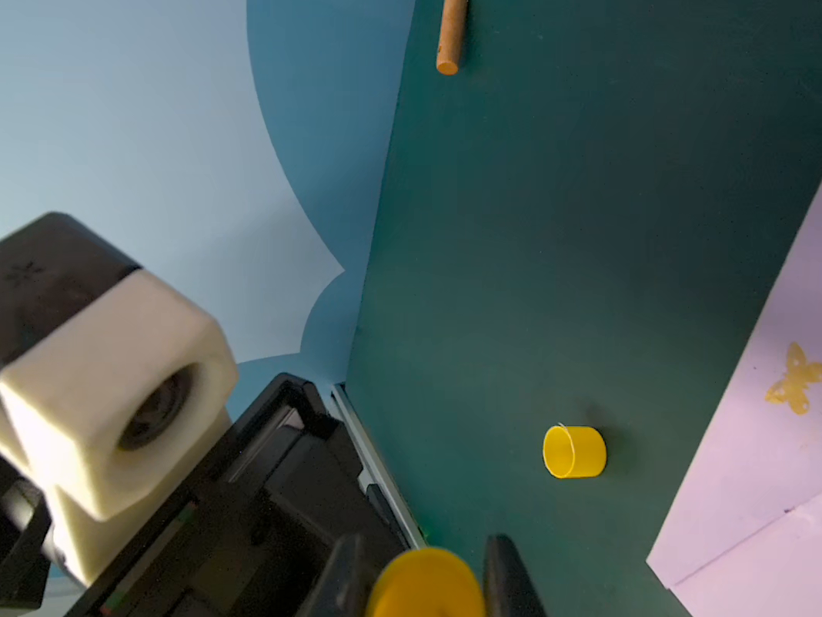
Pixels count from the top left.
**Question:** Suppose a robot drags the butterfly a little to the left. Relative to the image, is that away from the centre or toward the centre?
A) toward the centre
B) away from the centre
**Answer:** A

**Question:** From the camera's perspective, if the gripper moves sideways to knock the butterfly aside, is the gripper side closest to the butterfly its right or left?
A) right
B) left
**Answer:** A

